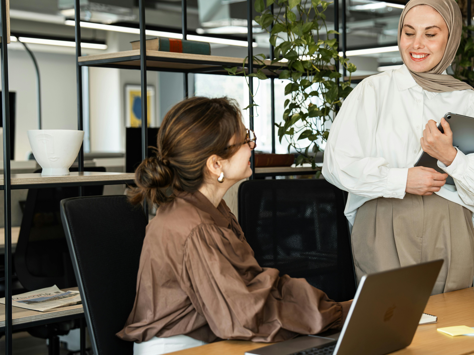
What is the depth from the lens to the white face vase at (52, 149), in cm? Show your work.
Opposite edges: (27, 133), (83, 133)
Physical span across the view ≈ 19.3 cm
Apparent span = 83 - 27 = 56 px
Focal length ≈ 650 px
Depth = focal length * physical span / apparent span = 650 * 19.3 / 56 = 224.0 cm
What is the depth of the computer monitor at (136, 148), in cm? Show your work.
Opposite edges: (133, 127), (133, 172)
Physical span across the view ≈ 25.9 cm
Apparent span = 172 - 127 = 45 px
Depth = focal length * physical span / apparent span = 650 * 25.9 / 45 = 374.1 cm
